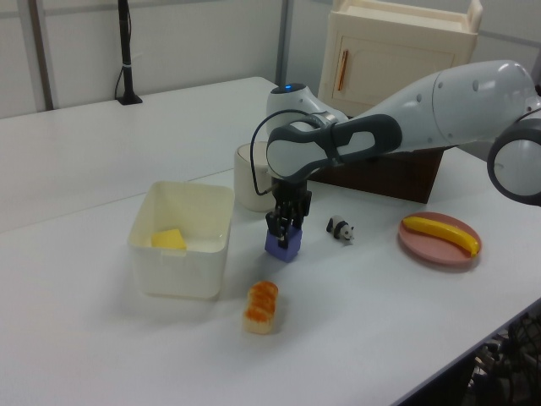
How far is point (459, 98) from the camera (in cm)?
69.2
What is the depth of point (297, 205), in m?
1.105
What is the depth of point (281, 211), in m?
1.069
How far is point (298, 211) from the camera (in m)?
1.120
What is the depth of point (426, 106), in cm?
72.5
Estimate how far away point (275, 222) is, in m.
1.056
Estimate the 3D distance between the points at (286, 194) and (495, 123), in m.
0.460
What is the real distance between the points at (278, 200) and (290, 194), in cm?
3.1
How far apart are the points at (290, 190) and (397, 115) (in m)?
0.345
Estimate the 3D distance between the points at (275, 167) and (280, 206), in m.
0.200
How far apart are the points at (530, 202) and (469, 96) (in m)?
0.160
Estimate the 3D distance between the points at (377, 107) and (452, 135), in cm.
11.7
